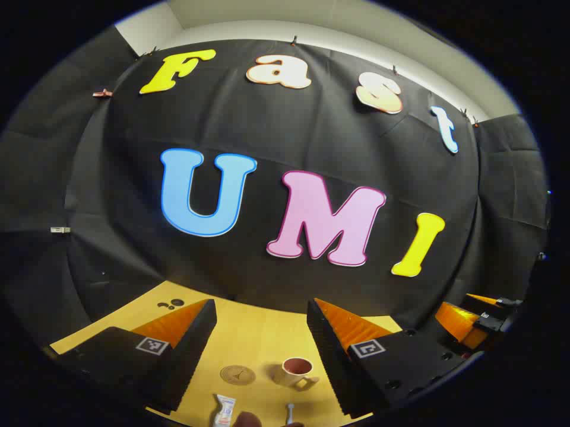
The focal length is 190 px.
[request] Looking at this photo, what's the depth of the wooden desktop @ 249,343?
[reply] About 45.8 centimetres
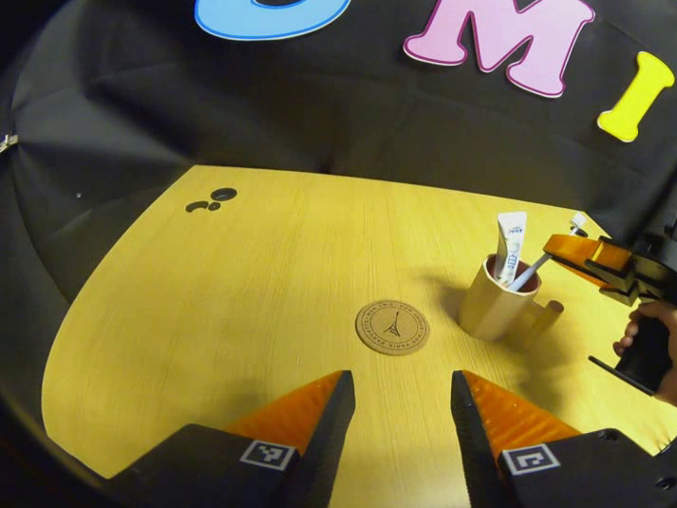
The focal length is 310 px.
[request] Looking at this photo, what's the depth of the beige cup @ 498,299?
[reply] About 30.6 centimetres
